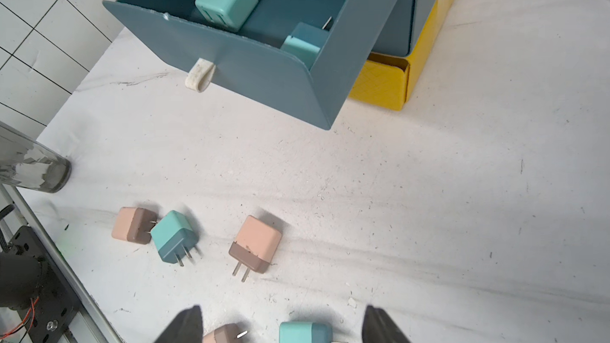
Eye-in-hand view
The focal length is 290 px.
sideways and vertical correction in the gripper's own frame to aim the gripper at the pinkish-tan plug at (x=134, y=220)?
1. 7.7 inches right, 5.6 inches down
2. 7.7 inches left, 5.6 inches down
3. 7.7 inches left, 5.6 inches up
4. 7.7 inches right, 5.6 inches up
2
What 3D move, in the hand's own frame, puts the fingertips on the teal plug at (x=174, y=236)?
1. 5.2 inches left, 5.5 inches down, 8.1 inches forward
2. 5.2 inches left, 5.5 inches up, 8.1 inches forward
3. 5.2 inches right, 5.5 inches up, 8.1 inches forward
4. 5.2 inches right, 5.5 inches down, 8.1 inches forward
1
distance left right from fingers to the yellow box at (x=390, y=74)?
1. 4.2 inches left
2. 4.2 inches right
2
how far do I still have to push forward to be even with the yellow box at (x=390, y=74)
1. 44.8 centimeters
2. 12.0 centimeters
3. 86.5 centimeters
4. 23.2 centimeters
4
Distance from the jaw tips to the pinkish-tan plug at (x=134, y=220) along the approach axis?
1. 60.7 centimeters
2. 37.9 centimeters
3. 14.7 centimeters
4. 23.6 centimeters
4
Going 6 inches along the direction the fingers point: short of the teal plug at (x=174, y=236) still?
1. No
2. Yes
2
